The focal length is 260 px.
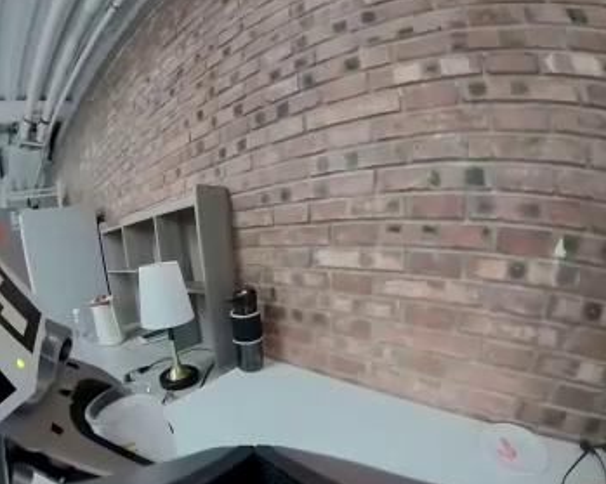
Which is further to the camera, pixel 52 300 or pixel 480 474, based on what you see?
pixel 52 300

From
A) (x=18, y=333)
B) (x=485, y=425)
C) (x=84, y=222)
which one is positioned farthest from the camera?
(x=84, y=222)

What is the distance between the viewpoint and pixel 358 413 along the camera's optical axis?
1.695ft

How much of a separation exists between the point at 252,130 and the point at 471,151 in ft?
1.843

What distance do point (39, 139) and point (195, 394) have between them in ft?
10.059

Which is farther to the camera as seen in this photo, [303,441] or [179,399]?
[179,399]

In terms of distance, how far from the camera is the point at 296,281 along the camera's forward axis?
2.405ft

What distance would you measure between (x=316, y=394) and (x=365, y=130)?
64.1cm

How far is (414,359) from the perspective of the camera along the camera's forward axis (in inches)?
22.17

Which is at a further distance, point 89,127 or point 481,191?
point 89,127

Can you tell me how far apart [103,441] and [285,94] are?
808mm

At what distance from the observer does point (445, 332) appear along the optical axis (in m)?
0.529

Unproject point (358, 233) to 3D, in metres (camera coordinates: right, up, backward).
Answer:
(0.129, 0.022, -0.634)

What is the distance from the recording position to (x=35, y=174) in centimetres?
263.4

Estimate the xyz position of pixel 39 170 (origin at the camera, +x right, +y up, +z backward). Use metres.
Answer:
(-3.364, 1.234, -2.559)

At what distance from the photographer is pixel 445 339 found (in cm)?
52.8

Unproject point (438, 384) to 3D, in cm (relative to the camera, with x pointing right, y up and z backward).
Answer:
(32.8, -30.6, -53.0)

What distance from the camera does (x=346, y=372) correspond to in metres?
0.655

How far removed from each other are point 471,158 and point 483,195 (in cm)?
7.3

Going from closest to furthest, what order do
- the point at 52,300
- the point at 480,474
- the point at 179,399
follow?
the point at 480,474 < the point at 179,399 < the point at 52,300

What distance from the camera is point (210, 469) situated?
6.0cm

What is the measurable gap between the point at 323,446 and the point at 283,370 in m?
0.326

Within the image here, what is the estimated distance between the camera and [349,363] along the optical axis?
0.650 meters
